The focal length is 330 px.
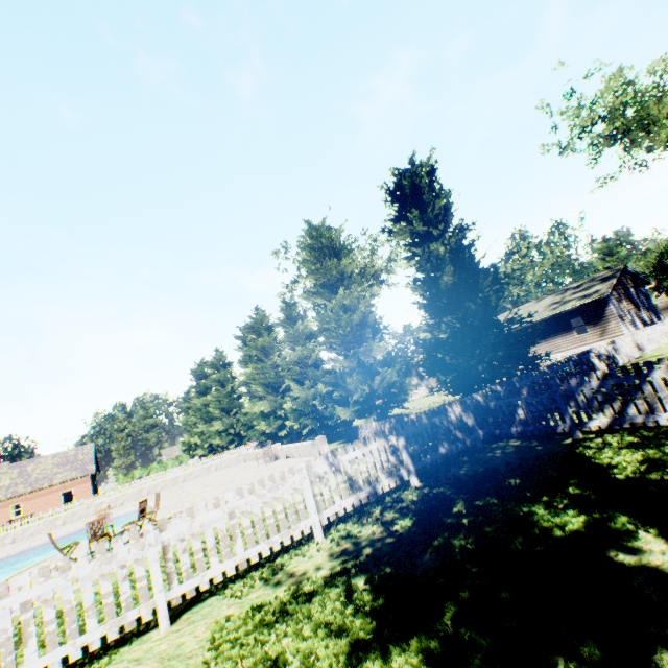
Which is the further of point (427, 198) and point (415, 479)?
point (427, 198)

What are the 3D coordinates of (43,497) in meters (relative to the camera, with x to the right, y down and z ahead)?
(-37.23, 20.92, 42.78)

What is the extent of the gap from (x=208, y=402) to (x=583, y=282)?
43420 millimetres

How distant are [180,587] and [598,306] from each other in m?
32.4

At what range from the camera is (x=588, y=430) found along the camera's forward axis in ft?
26.2

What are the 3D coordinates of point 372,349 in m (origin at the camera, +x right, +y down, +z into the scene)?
(2.08, 0.83, 18.22)

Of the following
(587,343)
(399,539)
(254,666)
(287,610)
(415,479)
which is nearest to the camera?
(254,666)

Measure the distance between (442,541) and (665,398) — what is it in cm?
526

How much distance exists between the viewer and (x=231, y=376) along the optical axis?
3769 centimetres

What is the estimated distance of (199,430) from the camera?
42625 mm

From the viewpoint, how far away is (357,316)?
1875 centimetres

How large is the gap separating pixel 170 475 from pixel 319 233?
80.6 feet

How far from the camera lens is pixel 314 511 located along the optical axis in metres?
6.38

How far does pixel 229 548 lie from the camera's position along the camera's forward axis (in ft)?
18.3

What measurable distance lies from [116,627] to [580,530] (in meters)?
6.20

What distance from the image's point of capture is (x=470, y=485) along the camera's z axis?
6598 mm

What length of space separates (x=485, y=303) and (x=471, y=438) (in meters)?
7.17

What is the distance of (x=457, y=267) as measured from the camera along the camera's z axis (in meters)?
13.5

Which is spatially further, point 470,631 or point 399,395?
point 399,395

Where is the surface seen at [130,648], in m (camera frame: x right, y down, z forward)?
(-2.79, 4.33, 4.59)

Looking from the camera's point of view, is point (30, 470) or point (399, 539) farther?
point (30, 470)

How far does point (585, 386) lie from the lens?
744cm

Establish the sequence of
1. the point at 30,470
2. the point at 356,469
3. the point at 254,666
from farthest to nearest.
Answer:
the point at 30,470 → the point at 356,469 → the point at 254,666
